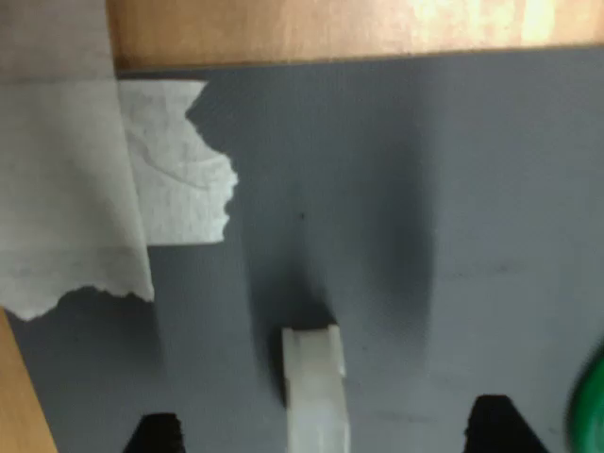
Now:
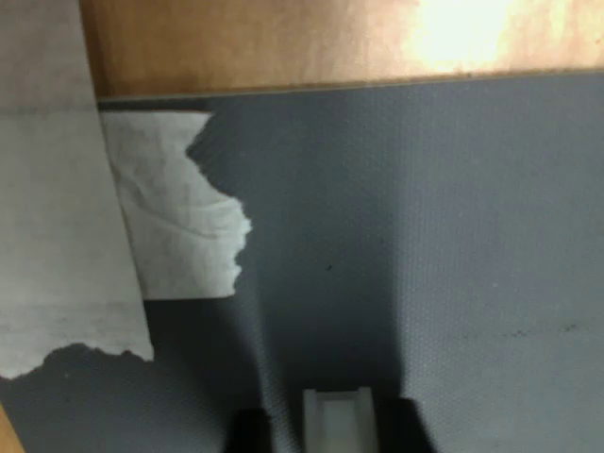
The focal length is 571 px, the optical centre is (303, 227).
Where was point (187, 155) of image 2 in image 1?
[186, 117]
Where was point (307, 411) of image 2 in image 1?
[284, 344]
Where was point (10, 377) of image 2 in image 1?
[27, 319]
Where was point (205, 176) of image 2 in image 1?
[200, 136]
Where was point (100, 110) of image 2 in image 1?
[118, 79]
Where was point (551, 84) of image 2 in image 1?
[472, 61]
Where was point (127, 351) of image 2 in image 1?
[131, 293]
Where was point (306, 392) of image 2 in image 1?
[284, 330]
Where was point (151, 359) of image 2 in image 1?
[152, 299]
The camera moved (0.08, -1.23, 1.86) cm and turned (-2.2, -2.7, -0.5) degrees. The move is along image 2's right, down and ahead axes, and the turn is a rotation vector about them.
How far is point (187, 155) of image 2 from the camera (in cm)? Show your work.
In image 1: (186, 117)
Lens distortion: small
With the camera's turn undone = (186, 117) rotated by (2.2, 2.7, 0.5) degrees = (214, 94)
Disparity in y = 94 - 155 = -61 px
Pixels from centre = 94 - 227 = -133 px
Depth = (focal length * move down - pixels from centre * move ahead) / disparity = (571 * (-1.23) - (-133) * 1.86) / (-61) = (-702.33 - (-247.38)) / (-61) = -454.95 / (-61) = 7.5 cm
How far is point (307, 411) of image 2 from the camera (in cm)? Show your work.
In image 1: (284, 344)
Lens distortion: small
With the camera's turn undone = (284, 344) rotated by (2.2, 2.7, 0.5) degrees = (310, 321)
Disparity in y = 321 - 411 = -90 px
Pixels from centre = 321 - 227 = 94 px
Depth = (focal length * move down - pixels from centre * move ahead) / disparity = (571 * (-1.23) - 94 * 1.86) / (-90) = (-702.33 - 174.84) / (-90) = -877.17 / (-90) = 9.7 cm
